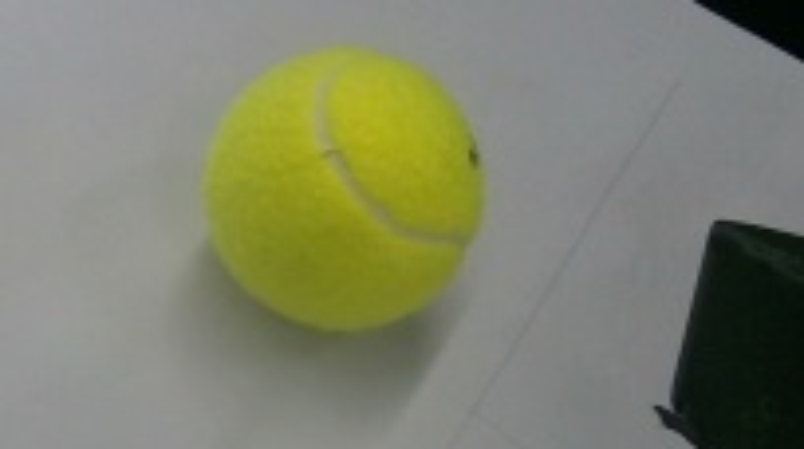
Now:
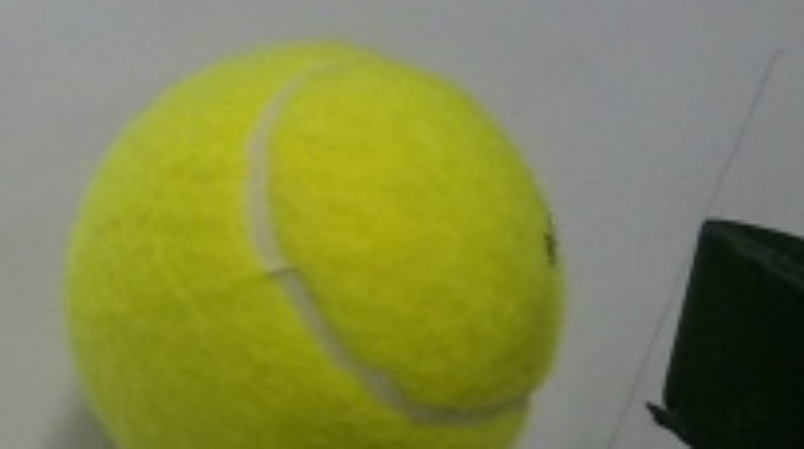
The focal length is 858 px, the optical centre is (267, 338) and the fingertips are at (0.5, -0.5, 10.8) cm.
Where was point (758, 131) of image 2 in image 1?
[656, 135]
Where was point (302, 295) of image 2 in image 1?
[340, 163]
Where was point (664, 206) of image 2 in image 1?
[580, 180]
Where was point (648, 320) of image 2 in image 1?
[563, 245]
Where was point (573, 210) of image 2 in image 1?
[516, 178]
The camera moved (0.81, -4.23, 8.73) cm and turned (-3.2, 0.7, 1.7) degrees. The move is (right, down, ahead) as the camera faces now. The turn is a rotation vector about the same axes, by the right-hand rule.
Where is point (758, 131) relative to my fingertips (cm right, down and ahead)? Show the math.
Same point in image 1: (656, 135)
Lens distortion: small
Corrected for the turn = (656, 135) rotated by (3.2, -0.7, -1.7) degrees = (642, 73)
Shift in x = 642 - 758 = -116 px
Pixels from centre = 642 - 267 = 375 px
Depth = (focal length × move right - pixels from centre × move ahead) / shift = (858 × 0.81 - 375 × 8.73) / (-116) = (694.98 - 3273.75) / (-116) = -2578.77 / (-116) = 22.2 cm
Right of the camera = (x - centre x) × depth / focal length = (758 - 267) × 22.2 / 858 = 12.7 cm
Down from the camera = (y - centre y) × depth / focal length = (131 - 338) × 22.2 / 858 = -5.4 cm
From the fingertips = (right, down, depth) - fingertips = (12.7, -5.4, 22.2) - (0.5, -0.5, 10.8) = (12.2, -4.9, 11.4) cm
Between the fingers? no
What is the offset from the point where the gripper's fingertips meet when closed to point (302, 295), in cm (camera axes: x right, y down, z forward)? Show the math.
Same point in image 1: (340, 163)
Lens distortion: small
Corrected for the turn = (340, 163) rotated by (3.2, -0.7, -1.7) degrees = (324, 111)
Shift in y = 111 - 295 = -184 px
Pixels from centre = 111 - 338 = -227 px
Depth = (focal length × move down - pixels from centre × move ahead) / shift = (858 × (-4.23) - (-227) × 8.73) / (-184) = (-3629.34 - (-1981.71)) / (-184) = -1647.63 / (-184) = 9.0 cm
Right of the camera = (x - centre x) × depth / focal length = (302 - 267) × 9.0 / 858 = 0.4 cm
Down from the camera = (y - centre y) × depth / focal length = (295 - 338) × 9.0 / 858 = -0.5 cm
From the fingertips = (right, down, depth) - fingertips = (0.4, -0.5, 9.0) - (0.5, -0.5, 10.8) = (-0.1, 0.0, -1.8) cm
Between the fingers? yes
